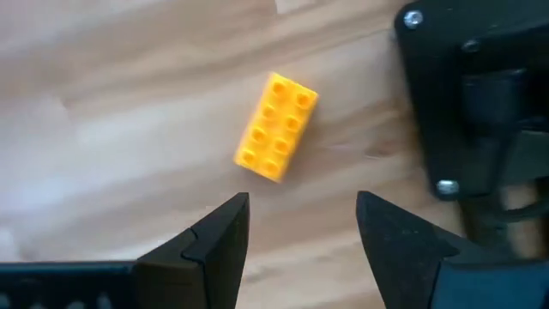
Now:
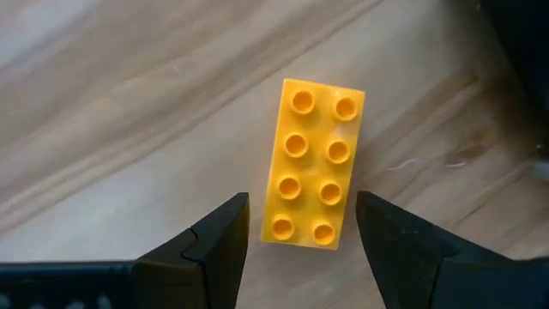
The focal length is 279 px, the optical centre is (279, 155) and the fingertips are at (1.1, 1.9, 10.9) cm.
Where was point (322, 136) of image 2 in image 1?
[286, 113]
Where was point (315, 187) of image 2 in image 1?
[273, 141]
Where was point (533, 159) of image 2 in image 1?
[421, 168]
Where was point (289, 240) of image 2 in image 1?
[250, 166]
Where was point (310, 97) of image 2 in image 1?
[283, 87]
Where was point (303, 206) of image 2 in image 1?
[264, 149]
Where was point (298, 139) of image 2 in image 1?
[271, 110]
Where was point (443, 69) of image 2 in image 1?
[378, 94]
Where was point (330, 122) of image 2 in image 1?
[292, 106]
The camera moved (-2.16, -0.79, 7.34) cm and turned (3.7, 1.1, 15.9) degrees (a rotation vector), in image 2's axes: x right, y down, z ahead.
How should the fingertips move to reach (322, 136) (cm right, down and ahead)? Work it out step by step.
Match in image 1: (286, 113)
Lens distortion: small
Corrected for the turn = (286, 113) rotated by (-3.7, -1.1, -15.9) degrees = (271, 131)
Shift in x = 271 − 322 = -51 px
Pixels from centre = 271 − 279 = -8 px
Depth = (focal length × move right − pixels from centre × move ahead) / shift = (279 × (-2.16) − (-8) × 7.34) / (-51) = (-602.64 − (-58.72)) / (-51) = -543.92 / (-51) = 10.7 cm
Right of the camera = (x − centre x) × depth / focal length = (322 − 279) × 10.7 / 279 = 1.6 cm
Down from the camera = (y − centre y) × depth / focal length = (136 − 155) × 10.7 / 279 = -0.7 cm
Offset = (right, down, depth) − fingertips = (1.6, -0.7, 10.7) − (1.1, 1.9, 10.9) = (0.5, -2.6, -0.2) cm
Between the fingers? no
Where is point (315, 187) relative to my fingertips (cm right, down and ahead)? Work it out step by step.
Match in image 1: (273, 141)
Lens distortion: small
Corrected for the turn = (273, 141) rotated by (-3.7, -1.1, -15.9) degrees = (267, 162)
Shift in x = 267 − 315 = -48 px
Pixels from centre = 267 − 279 = -12 px
Depth = (focal length × move right − pixels from centre × move ahead) / shift = (279 × (-2.16) − (-12) × 7.34) / (-48) = (-602.64 − (-88.08)) / (-48) = -514.56 / (-48) = 10.7 cm
Right of the camera = (x − centre x) × depth / focal length = (315 − 279) × 10.7 / 279 = 1.4 cm
Down from the camera = (y − centre y) × depth / focal length = (187 − 155) × 10.7 / 279 = 1.2 cm
Offset = (right, down, depth) − fingertips = (1.4, 1.2, 10.7) − (1.1, 1.9, 10.9) = (0.3, -0.7, -0.2) cm
Between the fingers? yes
